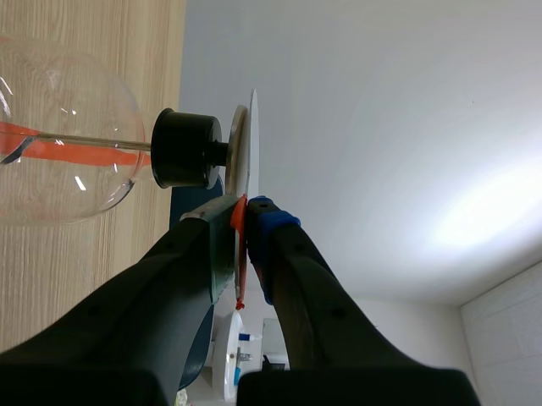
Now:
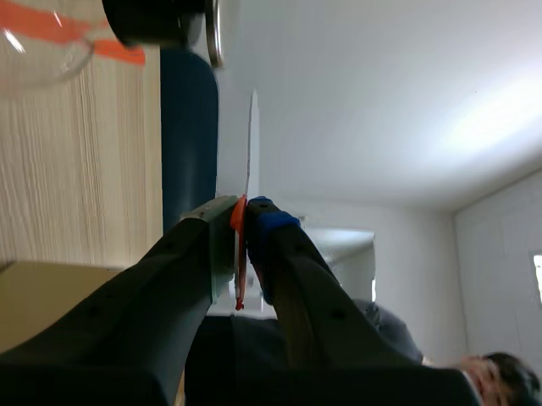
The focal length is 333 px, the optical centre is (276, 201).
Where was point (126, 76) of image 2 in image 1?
[143, 186]
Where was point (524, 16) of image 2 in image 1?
[491, 127]
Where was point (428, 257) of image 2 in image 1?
[439, 356]
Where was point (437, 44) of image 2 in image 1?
[419, 149]
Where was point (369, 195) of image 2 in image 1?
[370, 289]
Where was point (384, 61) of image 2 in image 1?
[373, 163]
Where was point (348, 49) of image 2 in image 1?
[340, 153]
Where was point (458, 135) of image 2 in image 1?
[451, 228]
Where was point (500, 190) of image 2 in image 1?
[503, 282]
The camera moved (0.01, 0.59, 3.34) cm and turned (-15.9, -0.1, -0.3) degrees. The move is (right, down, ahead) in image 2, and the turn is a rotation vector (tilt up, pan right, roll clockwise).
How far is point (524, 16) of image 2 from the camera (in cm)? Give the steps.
Same point in image 1: (491, 127)
Lens distortion: small
Without the rotation = (491, 127) rotated by (15.9, 0.1, 0.3) degrees = (516, 22)
Shift in x = 516 - 524 = -8 px, too small to triangulate
Depth by eye ~ 102.0 cm
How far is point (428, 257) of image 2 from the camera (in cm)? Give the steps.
Same point in image 1: (439, 356)
Lens distortion: small
Without the rotation = (439, 356) rotated by (15.9, 0.1, 0.3) degrees = (426, 255)
Shift in x = 426 - 428 = -2 px, too small to triangulate
Depth by eye ~ 268.7 cm
